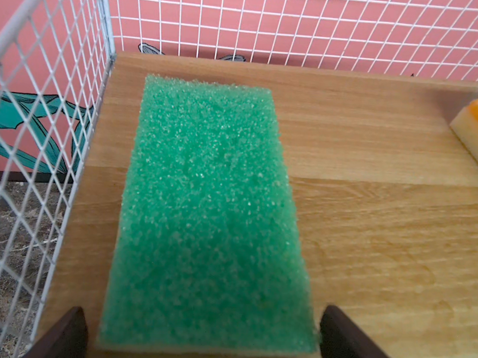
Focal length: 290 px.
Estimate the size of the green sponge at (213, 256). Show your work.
True size ≈ 11.2 cm
Endpoints: (207, 351), (226, 85)
Apparent size = √((226 − 207)² + (351 − 85)²) = 267 px
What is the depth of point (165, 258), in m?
0.096
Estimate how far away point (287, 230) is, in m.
0.107
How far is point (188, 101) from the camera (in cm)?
14.4
